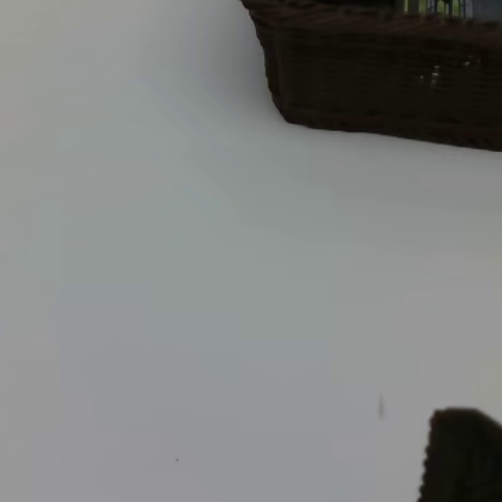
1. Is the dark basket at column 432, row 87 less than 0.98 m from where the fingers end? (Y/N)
Y
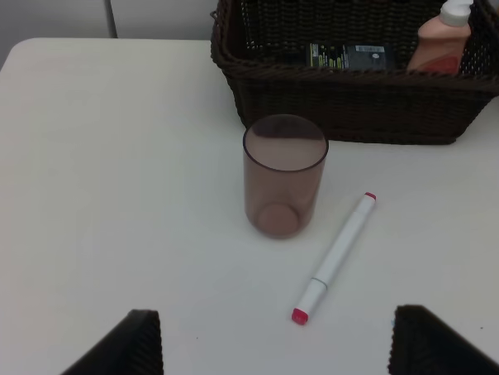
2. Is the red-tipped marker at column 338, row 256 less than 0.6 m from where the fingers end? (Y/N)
Y
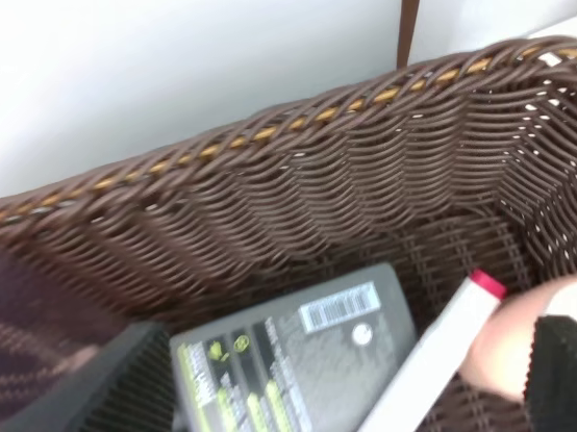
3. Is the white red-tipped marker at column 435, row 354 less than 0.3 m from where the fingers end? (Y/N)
Y
